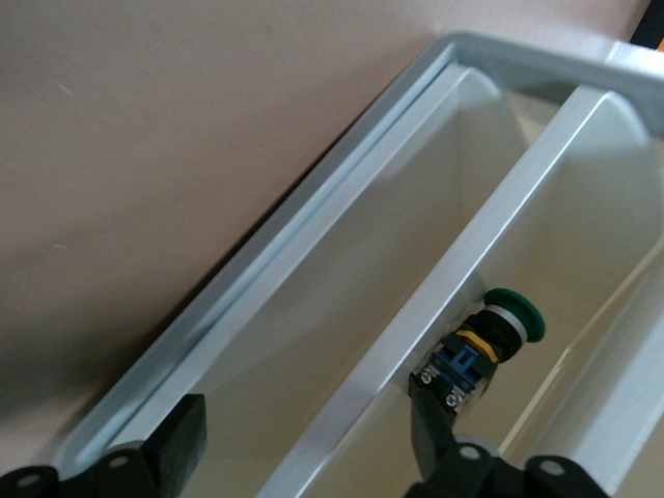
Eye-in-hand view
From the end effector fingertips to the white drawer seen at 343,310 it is 9 centimetres.
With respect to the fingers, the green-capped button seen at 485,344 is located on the right.
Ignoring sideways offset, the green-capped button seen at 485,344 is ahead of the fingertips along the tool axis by 6 centimetres.
